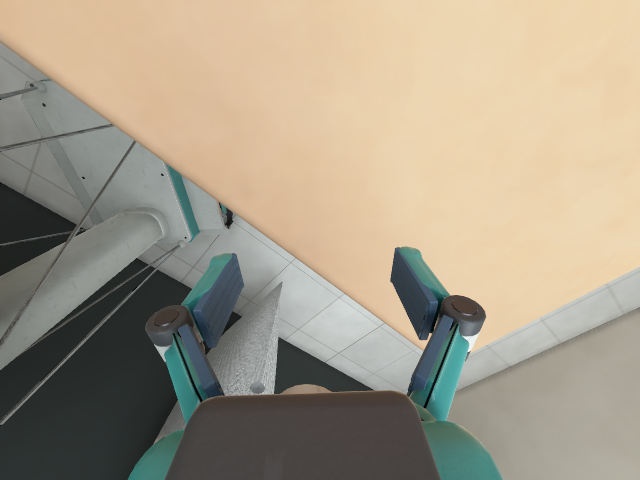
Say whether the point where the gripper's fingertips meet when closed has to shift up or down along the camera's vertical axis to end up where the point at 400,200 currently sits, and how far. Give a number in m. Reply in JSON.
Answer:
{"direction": "up", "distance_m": 0.053}

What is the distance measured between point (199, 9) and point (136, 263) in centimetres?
132.9

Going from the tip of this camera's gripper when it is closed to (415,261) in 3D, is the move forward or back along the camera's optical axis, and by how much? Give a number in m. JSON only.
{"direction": "back", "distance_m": 0.019}

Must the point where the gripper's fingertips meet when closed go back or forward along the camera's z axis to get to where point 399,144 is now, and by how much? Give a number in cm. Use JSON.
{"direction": "forward", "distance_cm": 4.9}

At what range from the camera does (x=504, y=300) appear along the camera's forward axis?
27.2 cm

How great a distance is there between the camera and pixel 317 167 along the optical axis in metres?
0.193

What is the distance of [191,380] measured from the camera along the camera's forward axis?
0.227 feet

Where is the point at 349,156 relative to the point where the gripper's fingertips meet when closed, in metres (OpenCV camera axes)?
(0.026, -0.086, 0.053)

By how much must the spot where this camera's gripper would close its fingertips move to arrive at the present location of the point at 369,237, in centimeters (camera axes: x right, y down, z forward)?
(5.1, -2.0, 9.2)

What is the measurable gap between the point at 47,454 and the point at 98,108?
3.287 ft

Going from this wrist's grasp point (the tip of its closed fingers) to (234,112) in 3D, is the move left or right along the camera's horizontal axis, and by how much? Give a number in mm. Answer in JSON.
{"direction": "left", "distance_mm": 62}

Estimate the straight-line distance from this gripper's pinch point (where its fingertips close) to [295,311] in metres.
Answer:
1.303

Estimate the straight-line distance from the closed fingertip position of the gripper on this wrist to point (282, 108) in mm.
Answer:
124

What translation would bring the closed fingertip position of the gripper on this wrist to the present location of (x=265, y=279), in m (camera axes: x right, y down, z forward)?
(-0.293, 0.197, 1.106)

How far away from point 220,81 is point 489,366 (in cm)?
224.3

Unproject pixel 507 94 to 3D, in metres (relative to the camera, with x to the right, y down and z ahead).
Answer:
(0.138, -0.107, 0.169)

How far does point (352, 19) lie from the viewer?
0.147 meters

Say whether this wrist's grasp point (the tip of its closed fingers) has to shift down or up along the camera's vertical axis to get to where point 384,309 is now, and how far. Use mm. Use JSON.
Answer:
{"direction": "down", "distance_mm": 67}

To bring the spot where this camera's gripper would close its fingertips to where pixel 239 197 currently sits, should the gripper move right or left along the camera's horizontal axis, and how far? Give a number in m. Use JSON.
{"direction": "left", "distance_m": 0.070}

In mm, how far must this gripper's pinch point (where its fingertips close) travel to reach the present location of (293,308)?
1286
